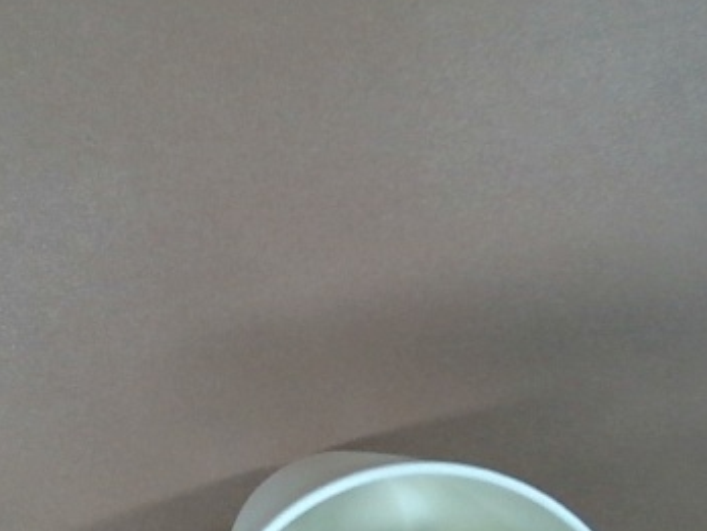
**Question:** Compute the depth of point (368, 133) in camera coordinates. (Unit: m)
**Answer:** 0.227 m, roughly.

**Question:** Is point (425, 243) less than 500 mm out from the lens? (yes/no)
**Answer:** Yes.

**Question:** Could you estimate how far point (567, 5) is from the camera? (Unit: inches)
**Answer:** It's roughly 9.4 in from the lens.

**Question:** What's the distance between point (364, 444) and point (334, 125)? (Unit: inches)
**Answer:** Approximately 3.5 in.

